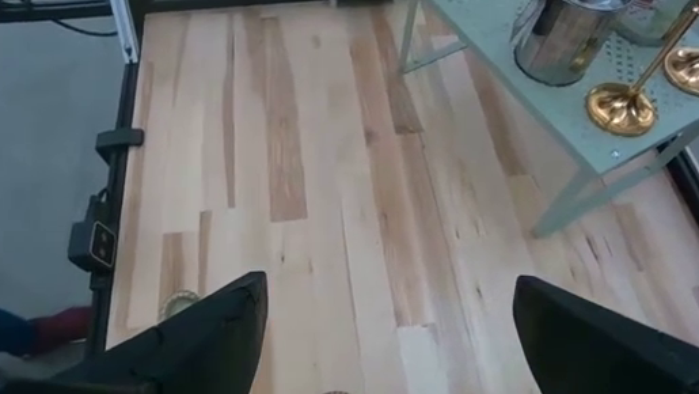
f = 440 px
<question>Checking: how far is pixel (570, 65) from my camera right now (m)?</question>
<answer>0.438</answer>
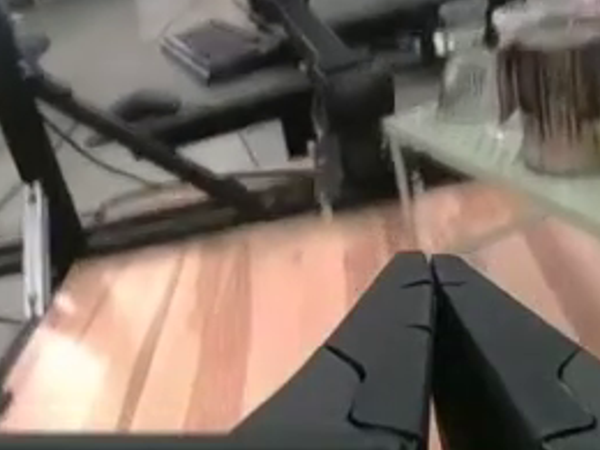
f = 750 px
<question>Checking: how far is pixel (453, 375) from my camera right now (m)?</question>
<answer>0.086</answer>
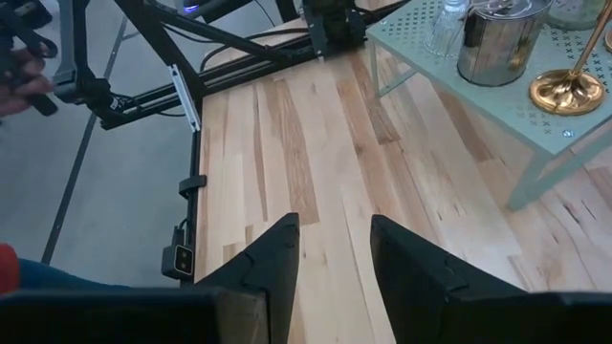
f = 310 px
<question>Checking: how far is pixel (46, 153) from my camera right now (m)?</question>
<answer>2.392</answer>
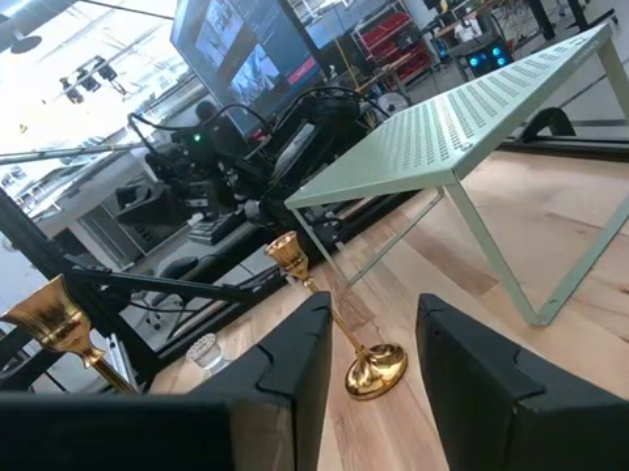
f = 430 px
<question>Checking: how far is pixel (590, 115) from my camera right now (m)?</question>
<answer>2.315</answer>
